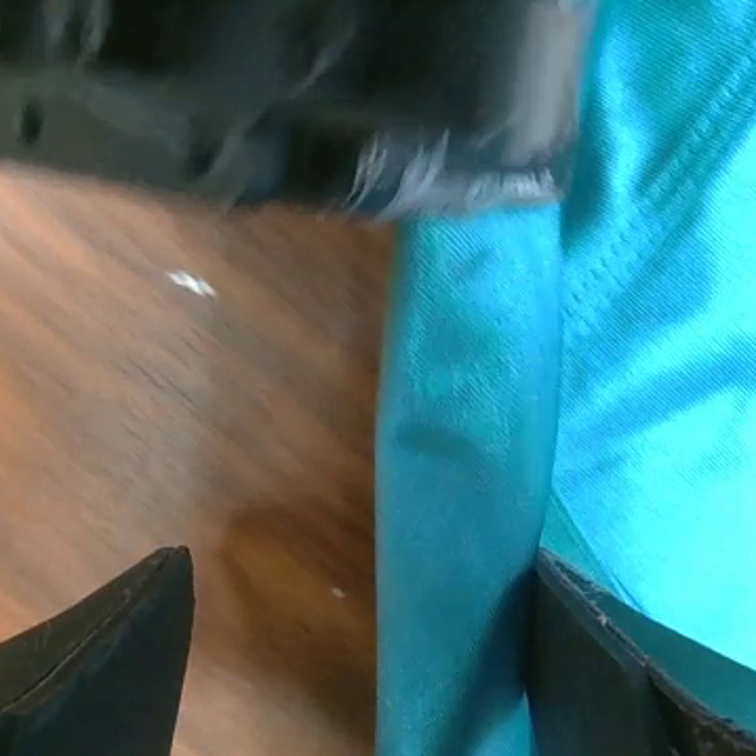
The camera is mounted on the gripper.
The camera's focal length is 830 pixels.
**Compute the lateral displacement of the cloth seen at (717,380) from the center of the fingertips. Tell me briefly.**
About 6.9 cm to the right.

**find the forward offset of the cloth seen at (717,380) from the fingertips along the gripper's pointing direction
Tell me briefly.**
Looks like 3.0 cm.

